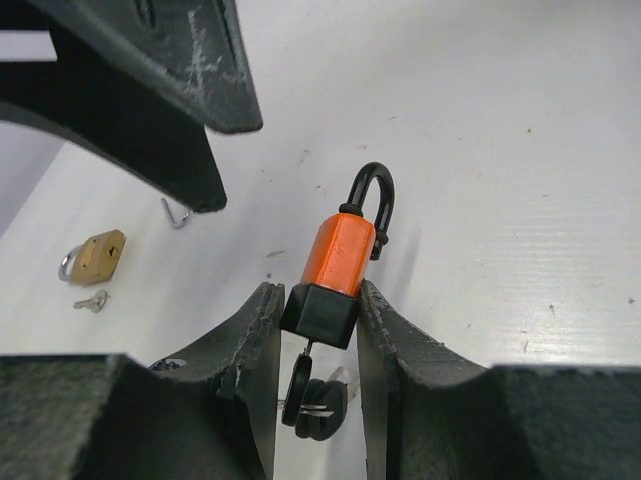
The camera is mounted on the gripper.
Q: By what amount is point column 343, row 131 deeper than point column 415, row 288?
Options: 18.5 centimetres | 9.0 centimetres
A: 9.0 centimetres
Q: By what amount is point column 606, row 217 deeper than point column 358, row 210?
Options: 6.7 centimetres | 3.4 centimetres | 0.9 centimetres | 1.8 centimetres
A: 3.4 centimetres
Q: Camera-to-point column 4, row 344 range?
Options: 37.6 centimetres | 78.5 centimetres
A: 37.6 centimetres
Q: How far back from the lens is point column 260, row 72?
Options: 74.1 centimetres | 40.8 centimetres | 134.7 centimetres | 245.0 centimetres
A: 40.8 centimetres
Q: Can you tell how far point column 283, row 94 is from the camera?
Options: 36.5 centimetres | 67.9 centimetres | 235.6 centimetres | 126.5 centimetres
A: 36.5 centimetres
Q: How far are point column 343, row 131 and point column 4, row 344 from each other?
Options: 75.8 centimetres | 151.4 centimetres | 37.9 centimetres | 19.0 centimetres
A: 37.9 centimetres
